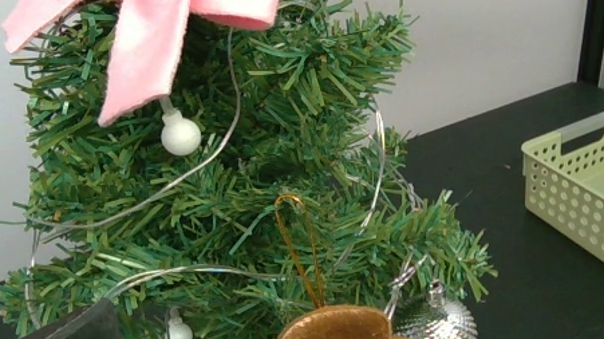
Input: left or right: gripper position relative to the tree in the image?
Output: right
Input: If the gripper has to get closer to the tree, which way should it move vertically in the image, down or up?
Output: up
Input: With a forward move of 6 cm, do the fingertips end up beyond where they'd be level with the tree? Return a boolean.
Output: false
